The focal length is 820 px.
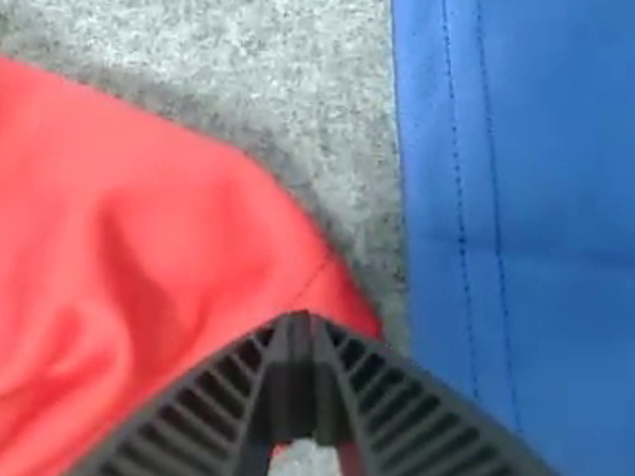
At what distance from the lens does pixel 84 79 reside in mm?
193

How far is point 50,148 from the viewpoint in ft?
0.536

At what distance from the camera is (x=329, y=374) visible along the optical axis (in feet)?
0.378

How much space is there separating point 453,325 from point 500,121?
0.041m

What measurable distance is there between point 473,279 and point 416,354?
0.018 metres

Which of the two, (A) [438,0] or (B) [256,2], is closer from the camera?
(A) [438,0]

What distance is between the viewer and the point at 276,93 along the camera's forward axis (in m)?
0.184

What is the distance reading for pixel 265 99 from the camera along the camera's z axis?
0.184 m

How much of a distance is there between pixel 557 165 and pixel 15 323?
0.105m

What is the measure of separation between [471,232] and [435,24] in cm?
4.4

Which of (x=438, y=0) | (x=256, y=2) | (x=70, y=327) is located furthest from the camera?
(x=256, y=2)

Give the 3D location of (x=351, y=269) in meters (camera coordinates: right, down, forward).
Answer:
(0.007, 0.007, 0.174)

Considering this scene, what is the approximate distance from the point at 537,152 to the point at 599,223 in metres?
0.018

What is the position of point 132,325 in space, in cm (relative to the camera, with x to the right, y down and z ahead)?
(-3.3, 1.6, 15.1)

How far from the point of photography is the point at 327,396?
0.384 feet

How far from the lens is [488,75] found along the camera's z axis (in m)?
0.163

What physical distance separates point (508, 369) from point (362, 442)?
0.064 meters

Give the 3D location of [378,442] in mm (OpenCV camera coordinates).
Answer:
(7, 24, 98)

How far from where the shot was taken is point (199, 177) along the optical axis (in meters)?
0.159

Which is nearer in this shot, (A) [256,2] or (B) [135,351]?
(B) [135,351]

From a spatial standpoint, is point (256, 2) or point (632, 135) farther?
point (256, 2)

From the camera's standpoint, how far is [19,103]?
168 mm

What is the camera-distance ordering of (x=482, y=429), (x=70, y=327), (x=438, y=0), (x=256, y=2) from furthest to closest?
(x=256, y=2), (x=438, y=0), (x=70, y=327), (x=482, y=429)
